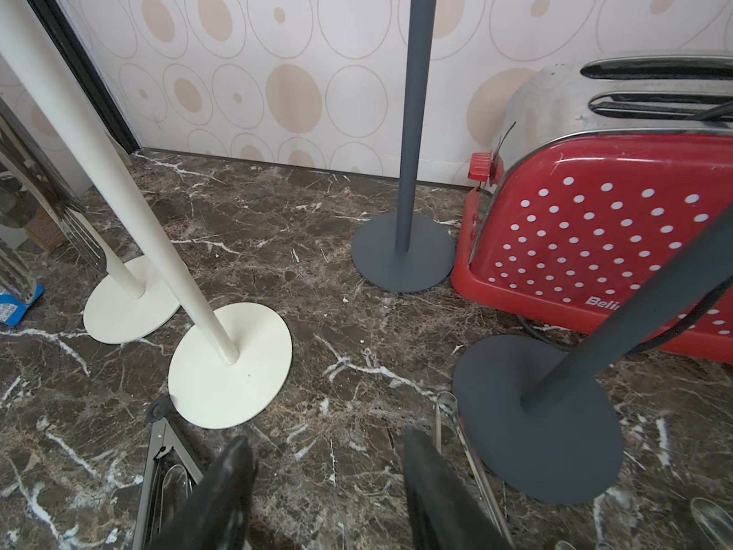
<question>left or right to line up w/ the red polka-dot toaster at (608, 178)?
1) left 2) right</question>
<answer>2</answer>
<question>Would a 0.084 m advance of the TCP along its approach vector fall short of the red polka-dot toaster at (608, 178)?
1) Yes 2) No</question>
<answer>1</answer>
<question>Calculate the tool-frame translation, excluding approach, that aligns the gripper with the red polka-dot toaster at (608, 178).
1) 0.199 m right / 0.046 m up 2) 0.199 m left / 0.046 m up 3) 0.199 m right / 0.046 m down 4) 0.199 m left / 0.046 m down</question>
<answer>1</answer>
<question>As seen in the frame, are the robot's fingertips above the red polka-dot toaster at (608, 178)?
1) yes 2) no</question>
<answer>2</answer>
